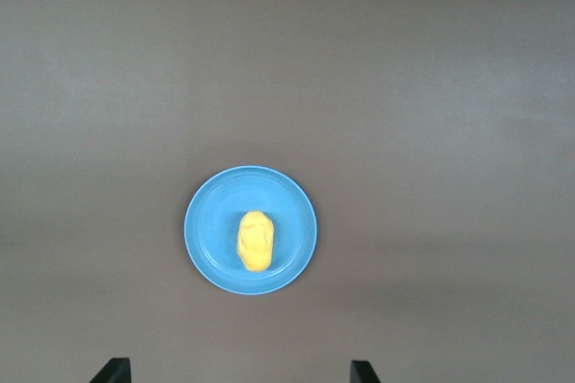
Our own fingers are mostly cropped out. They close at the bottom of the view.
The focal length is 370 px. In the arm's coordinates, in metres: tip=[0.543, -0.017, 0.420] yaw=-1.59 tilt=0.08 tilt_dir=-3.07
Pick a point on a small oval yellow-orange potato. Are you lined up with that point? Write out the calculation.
Small oval yellow-orange potato: pixel (257, 229)
Going straight down, the gripper lands at: (256, 223)
Error right in the picture: about 0.001 m
Error up in the picture: about -0.007 m
Picture right, in the arm's axes = (cos(yaw), sin(yaw)) = (cos(-1.59), sin(-1.59)) = (-0.019, -1.000)
Picture up, in the arm's axes = (-sin(yaw), cos(yaw)) = (1.000, -0.019)
Move = error right * picture right + error up * picture up = 0.001 * (-0.019, -1.000) + (-0.007) * (1.000, -0.019) = (-0.007, -0.001) m
Target = tip + move = (0.543, -0.017) + (-0.007, -0.001) = (0.536, -0.018) m
Length of the move = sqrt((-0.007)^2 + (-0.001)^2) = 0.007 m
Lined up (within 0.02 m)? 0.007 < 0.02, so yes
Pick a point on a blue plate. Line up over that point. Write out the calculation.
Blue plate: pixel (239, 190)
Going straight down, the gripper lands at: (256, 223)
Error right in the picture: about -0.025 m
Error up in the picture: about 0.044 m
Picture right, in the arm's axes = (cos(yaw), sin(yaw)) = (cos(-1.59), sin(-1.59)) = (-0.019, -1.000)
Picture up, in the arm's axes = (-sin(yaw), cos(yaw)) = (1.000, -0.019)
Move = error right * picture right + error up * picture up = -0.025 * (-0.019, -1.000) + 0.044 * (1.000, -0.019) = (0.044, 0.024) m
Target = tip + move = (0.543, -0.017) + (0.044, 0.024) = (0.587, 0.007) m
Length of the move = sqrt(0.044^2 + 0.024^2) = 0.050 m
Lined up already (within 0.02 m)? 0.050 >= 0.02, so no
